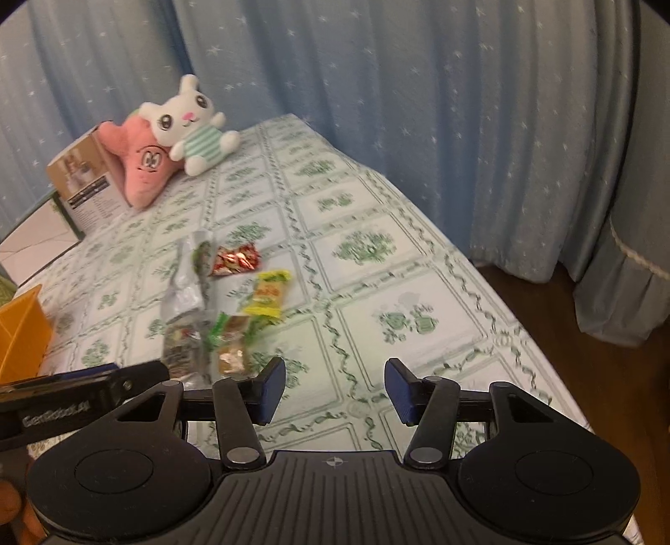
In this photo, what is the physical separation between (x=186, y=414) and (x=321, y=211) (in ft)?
0.893

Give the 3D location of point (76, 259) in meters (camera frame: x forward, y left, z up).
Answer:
(0.439, 0.483, 0.058)

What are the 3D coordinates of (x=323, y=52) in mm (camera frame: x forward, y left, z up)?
(579, 26, 558)

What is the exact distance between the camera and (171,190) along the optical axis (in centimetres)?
48.6

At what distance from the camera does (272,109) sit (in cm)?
63.3

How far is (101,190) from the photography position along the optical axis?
0.460m

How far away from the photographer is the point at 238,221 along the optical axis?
348 mm

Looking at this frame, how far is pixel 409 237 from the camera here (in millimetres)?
265

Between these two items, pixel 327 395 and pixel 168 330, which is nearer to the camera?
pixel 327 395

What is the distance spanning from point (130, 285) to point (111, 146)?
1.092ft

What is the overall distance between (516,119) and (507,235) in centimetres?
43.9

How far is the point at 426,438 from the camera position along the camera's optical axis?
0.063 m

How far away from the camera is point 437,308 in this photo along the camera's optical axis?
0.692 feet

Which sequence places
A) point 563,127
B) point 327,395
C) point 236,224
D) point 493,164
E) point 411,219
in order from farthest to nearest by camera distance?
point 493,164 > point 563,127 > point 236,224 > point 411,219 > point 327,395

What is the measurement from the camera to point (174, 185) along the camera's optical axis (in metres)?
0.502

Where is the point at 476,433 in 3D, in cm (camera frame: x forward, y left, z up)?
(14.8, -7.9, -7.9)

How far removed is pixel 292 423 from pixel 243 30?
71.9cm

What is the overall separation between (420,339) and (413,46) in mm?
701

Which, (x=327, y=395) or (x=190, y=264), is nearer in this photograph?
(x=327, y=395)

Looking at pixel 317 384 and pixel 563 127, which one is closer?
pixel 317 384

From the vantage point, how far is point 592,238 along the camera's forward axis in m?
0.825

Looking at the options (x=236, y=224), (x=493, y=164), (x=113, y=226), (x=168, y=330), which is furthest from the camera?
(x=493, y=164)

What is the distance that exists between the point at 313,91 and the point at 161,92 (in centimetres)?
36.6
